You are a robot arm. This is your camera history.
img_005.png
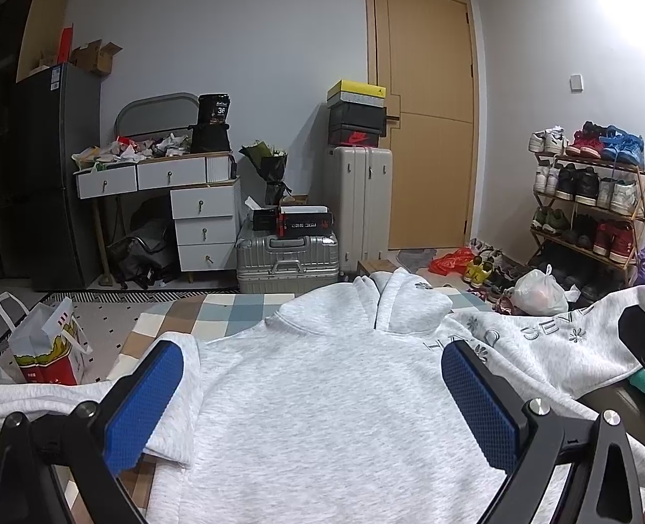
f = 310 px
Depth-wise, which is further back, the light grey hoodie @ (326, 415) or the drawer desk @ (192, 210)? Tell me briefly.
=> The drawer desk is deeper.
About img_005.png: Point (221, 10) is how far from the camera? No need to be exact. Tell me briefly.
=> Looks like 1.4 meters.
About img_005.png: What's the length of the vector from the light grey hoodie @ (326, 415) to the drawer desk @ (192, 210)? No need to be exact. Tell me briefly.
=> Approximately 1.4 meters.
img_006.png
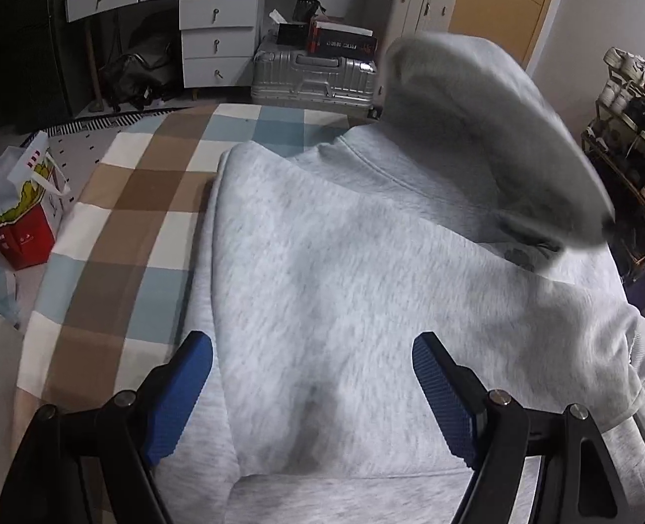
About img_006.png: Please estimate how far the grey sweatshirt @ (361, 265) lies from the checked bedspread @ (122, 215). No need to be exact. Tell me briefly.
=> roughly 0.2 meters
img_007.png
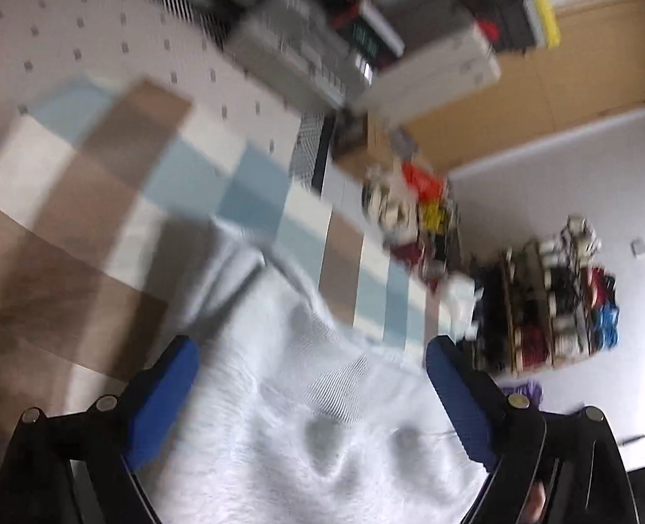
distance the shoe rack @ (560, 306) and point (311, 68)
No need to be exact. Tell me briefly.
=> My estimate is 1.5 meters.
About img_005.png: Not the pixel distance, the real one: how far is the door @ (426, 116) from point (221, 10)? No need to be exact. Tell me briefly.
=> Just about 1.6 meters.
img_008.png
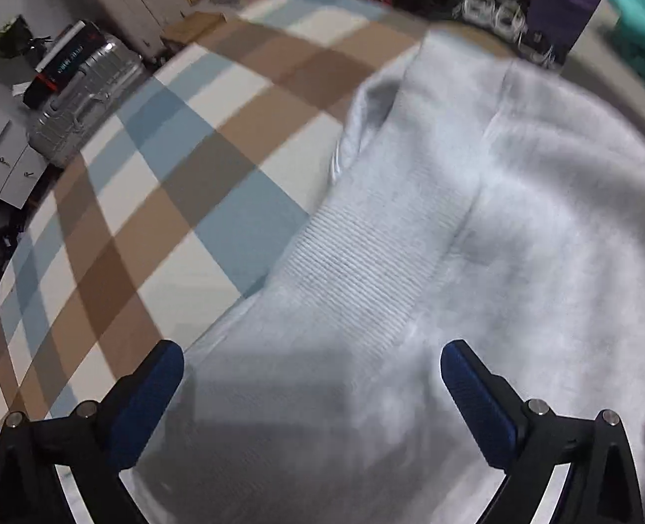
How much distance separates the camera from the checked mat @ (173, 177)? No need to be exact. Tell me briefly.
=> 0.2 meters.
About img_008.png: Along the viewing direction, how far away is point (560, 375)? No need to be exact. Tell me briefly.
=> Looks like 0.1 meters.
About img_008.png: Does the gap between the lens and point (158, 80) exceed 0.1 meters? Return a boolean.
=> true
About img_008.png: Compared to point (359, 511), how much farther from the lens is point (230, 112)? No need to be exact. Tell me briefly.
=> That's about 0.1 meters.
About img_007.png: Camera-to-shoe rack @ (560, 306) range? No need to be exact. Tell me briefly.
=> It's 1.2 meters away.
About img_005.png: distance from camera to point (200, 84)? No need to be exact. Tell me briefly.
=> About 1.6 meters.
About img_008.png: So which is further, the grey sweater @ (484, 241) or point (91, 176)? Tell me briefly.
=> My answer is point (91, 176).
